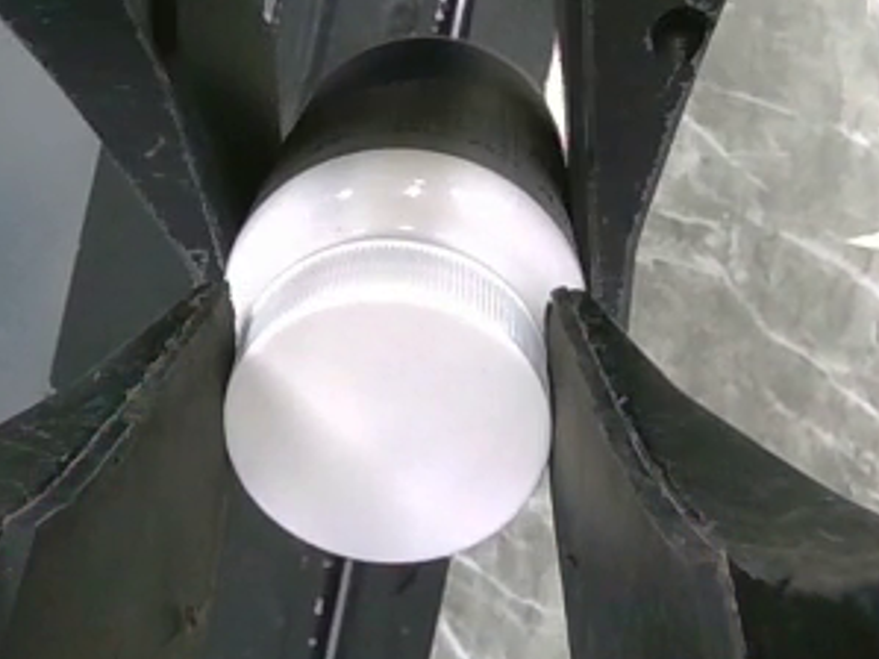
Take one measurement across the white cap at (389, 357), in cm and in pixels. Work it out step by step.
Actual size ≈ 5.2 cm
Opposite edges: (352, 558), (427, 153)
Size in pixels = √((427 - 352)² + (558 - 153)²) = 412 px
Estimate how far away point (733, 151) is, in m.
0.360
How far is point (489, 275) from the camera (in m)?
0.139
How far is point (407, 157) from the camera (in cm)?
15.3
